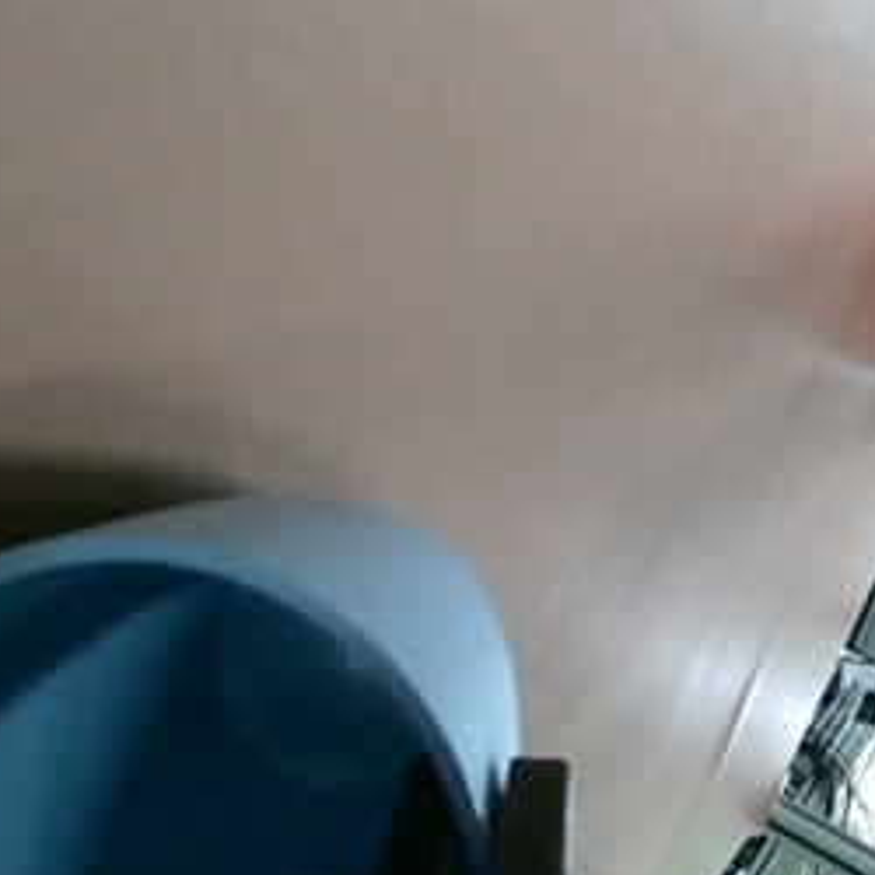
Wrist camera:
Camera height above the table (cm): 11.9
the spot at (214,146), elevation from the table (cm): 0.0
